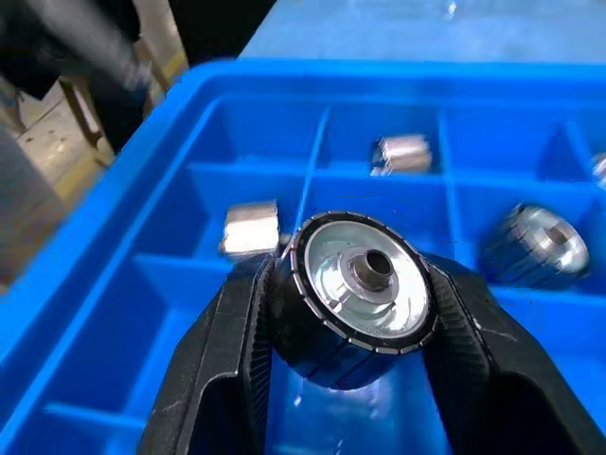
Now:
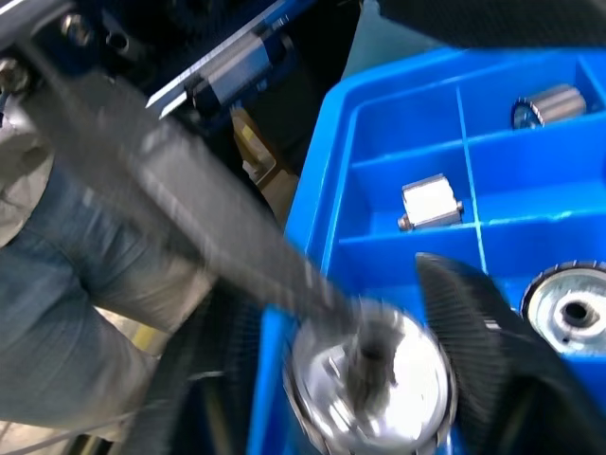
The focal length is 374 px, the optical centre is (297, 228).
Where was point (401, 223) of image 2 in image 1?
[220, 246]
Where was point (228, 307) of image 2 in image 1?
on the gripper
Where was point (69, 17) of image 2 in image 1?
out of view
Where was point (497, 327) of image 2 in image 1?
on the gripper
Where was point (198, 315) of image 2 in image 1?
on the gripper
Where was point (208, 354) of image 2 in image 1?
on the gripper
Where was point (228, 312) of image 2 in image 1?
on the gripper
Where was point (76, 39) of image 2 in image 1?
out of view
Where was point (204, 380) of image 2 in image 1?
on the gripper
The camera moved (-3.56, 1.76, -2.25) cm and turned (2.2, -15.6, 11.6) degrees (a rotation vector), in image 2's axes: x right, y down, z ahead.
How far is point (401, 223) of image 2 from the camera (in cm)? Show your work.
Match in image 1: (220, 246)
Lens distortion: small
With the camera's turn undone = (220, 246) rotated by (-2.2, 15.6, -11.6) degrees = (329, 265)
Disparity in x = 329 - 401 = -72 px
Pixels from centre = 329 - 297 = 32 px
Depth = (focal length * move right - pixels from centre * move ahead) / disparity = (374 * (-3.56) - 32 * (-2.25)) / (-72) = (-1331.44 - (-72)) / (-72) = -1259.44 / (-72) = 17.5 cm
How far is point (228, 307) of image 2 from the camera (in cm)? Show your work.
Match in image 1: it moves with the camera, so can't triangulate
Depth by eye ≈ 7.9 cm
